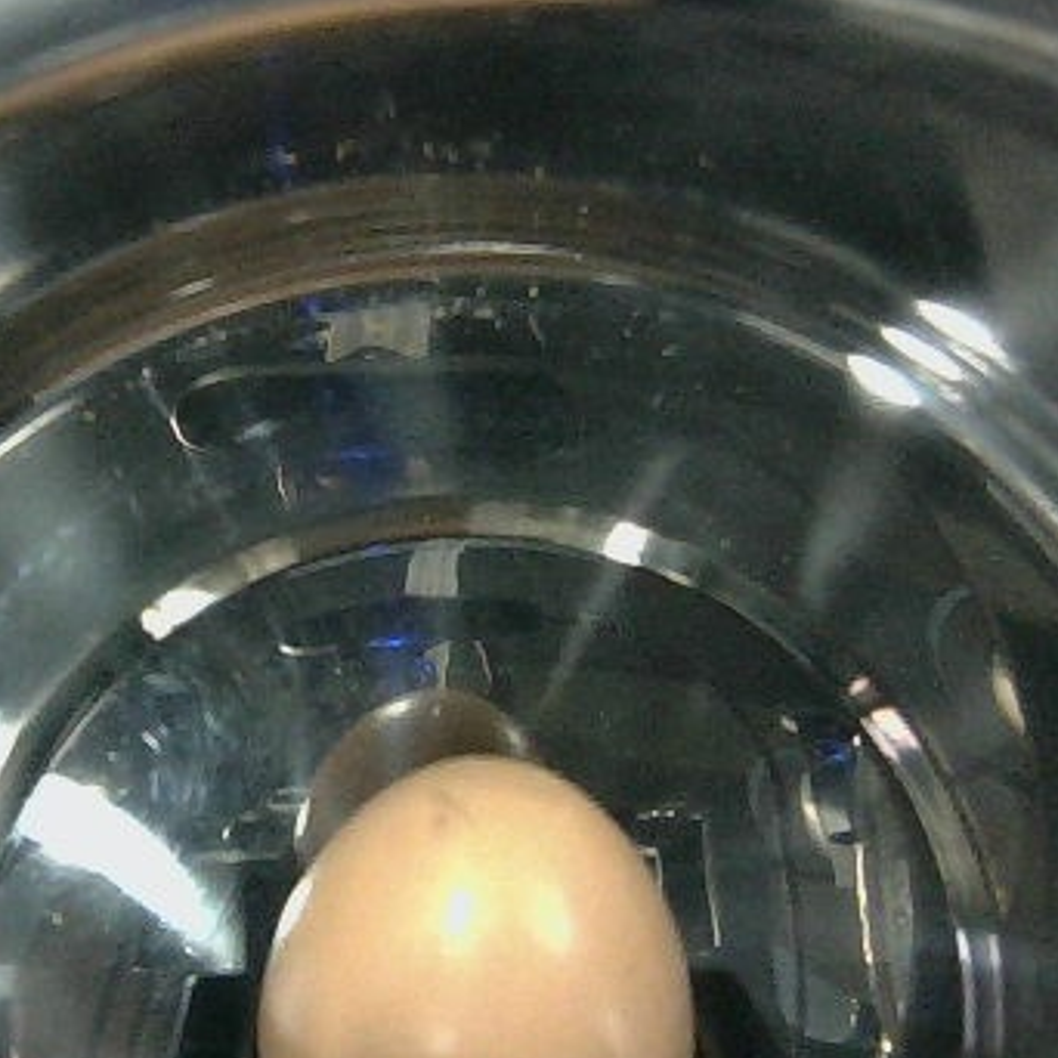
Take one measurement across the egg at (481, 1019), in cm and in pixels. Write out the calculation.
True span ≈ 3.9 cm
Edge pixels: (261, 1019), (691, 1019)
Apparent span = 691 − 261 = 430 px
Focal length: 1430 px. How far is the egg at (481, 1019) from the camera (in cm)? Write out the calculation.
Distance from the camera = focal length × true span ÷ apparent span = 1430 × 3.9 ÷ 430 = 13.0 cm
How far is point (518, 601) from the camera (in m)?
0.179
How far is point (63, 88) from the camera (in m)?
0.104
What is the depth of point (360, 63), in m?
0.117
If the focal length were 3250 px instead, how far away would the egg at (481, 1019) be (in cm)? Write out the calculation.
Distance from the camera = focal length × true span ÷ apparent span = 3250 × 3.9 ÷ 430 = 29.5 cm
